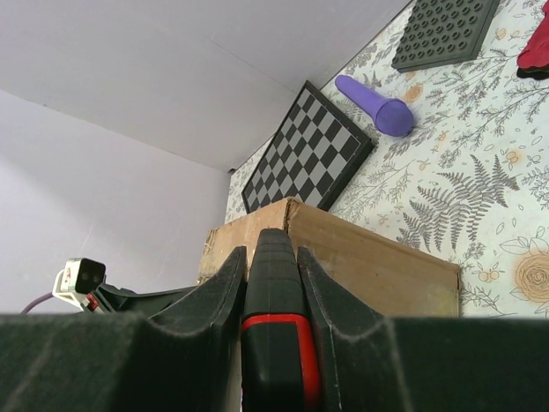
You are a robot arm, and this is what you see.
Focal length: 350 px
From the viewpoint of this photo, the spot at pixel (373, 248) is 29.7 cm away.
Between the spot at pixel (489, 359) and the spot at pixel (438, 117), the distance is 46.8 cm.
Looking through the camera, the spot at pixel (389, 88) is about 54.0 cm away.
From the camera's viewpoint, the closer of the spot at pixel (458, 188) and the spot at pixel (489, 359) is the spot at pixel (489, 359).
